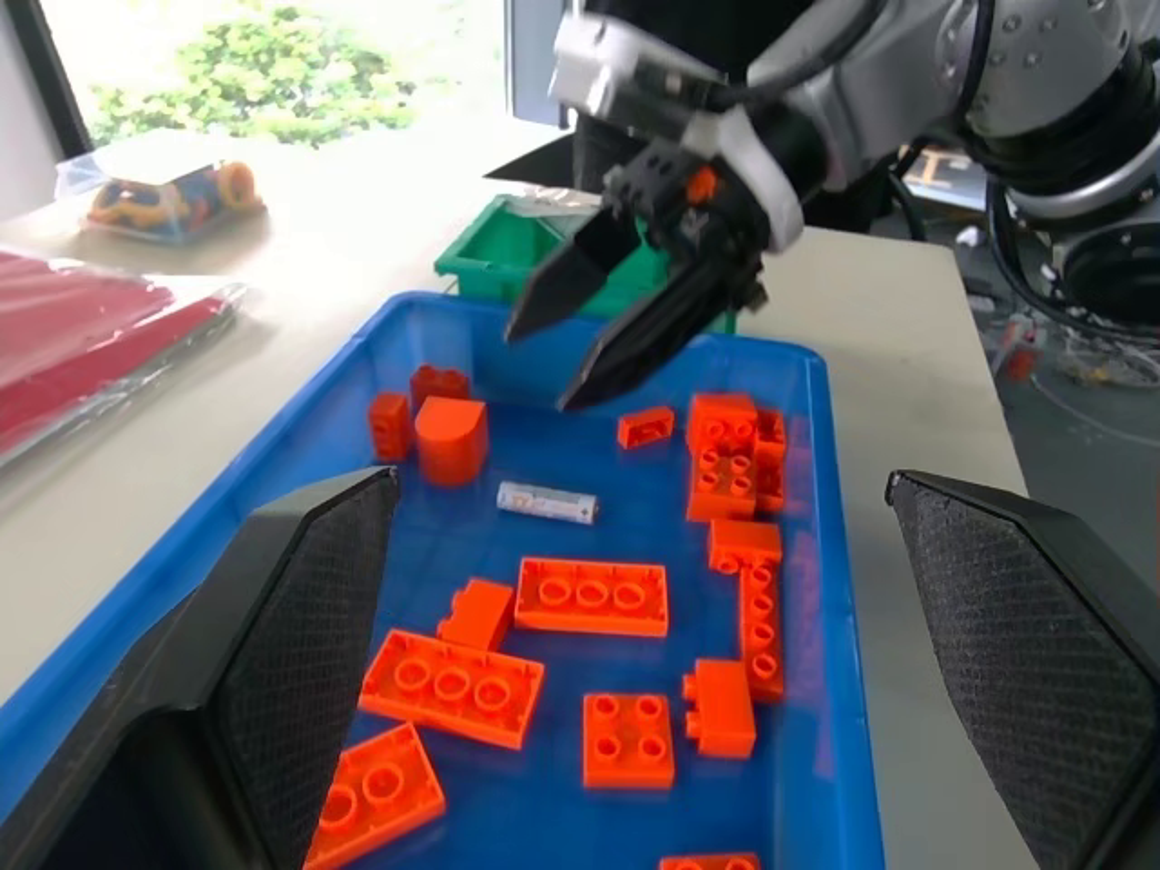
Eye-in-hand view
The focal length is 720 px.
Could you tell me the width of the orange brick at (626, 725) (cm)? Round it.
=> roughly 3 centimetres
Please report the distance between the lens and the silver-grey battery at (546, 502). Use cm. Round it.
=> It's roughly 33 centimetres from the lens.
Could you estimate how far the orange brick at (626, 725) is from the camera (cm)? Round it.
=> Roughly 24 centimetres from the viewpoint.
